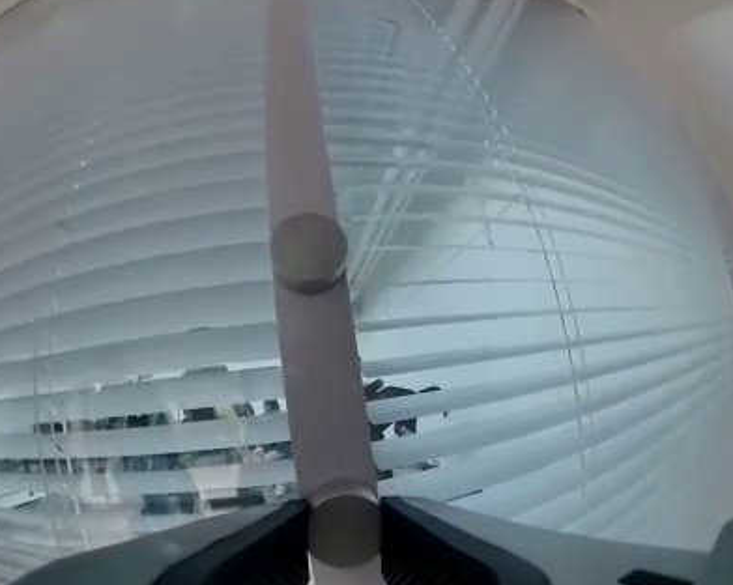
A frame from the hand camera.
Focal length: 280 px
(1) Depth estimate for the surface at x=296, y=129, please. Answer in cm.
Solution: 14.4
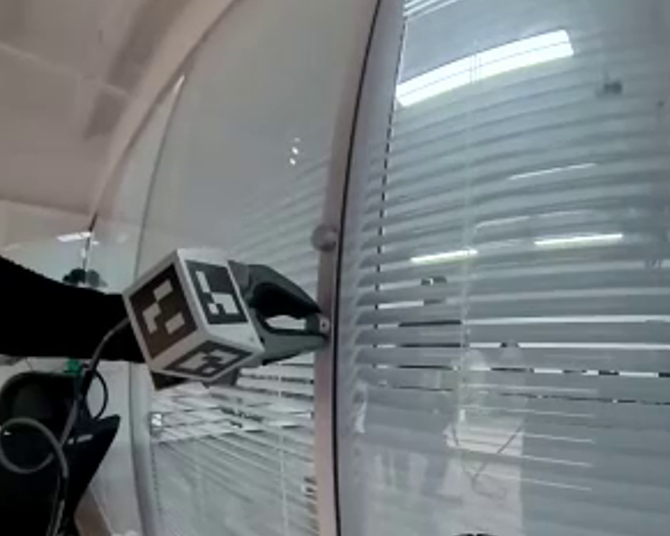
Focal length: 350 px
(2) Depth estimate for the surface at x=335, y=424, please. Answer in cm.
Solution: 38.6
